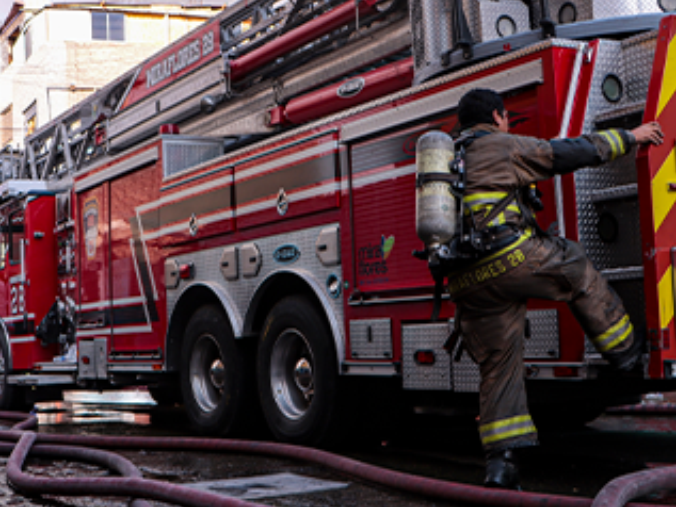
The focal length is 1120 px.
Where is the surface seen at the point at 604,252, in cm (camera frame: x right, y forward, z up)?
(124, 543, 0)

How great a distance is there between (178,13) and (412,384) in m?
33.2

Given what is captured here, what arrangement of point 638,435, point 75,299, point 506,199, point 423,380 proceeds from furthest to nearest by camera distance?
point 75,299 → point 638,435 → point 423,380 → point 506,199

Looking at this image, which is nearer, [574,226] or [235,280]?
[574,226]

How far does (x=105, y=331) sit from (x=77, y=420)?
131 centimetres

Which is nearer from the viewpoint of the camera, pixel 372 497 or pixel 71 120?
pixel 372 497

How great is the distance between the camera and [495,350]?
5.18 metres

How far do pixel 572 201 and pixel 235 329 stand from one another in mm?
2987

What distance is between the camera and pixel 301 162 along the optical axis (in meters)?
7.16

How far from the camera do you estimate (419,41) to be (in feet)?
21.4

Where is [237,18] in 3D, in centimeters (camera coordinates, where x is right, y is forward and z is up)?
(-77, 866, 182)

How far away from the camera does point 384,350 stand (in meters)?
6.45

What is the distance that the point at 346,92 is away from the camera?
7.24m

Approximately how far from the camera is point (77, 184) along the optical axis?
1038cm

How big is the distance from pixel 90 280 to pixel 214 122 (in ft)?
6.56

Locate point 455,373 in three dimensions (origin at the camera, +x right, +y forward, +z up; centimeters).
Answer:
(62, 605, -64)

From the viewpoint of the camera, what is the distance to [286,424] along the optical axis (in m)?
7.20

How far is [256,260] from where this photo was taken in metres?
7.53

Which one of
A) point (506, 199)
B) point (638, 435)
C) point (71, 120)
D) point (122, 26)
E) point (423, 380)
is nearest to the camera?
point (506, 199)

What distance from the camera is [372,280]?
6.57m

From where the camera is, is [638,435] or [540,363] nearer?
[540,363]

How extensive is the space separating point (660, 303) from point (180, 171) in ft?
14.4

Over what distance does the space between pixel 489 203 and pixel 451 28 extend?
59.1 inches
